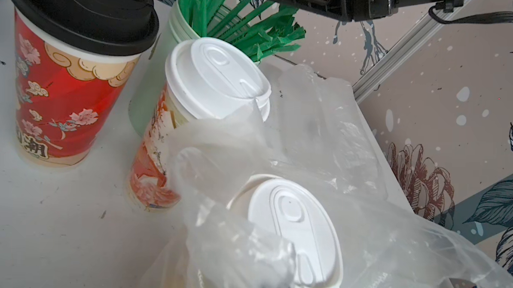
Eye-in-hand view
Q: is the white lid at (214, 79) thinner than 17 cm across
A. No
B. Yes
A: B
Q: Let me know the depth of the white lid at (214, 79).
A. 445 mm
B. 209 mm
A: B
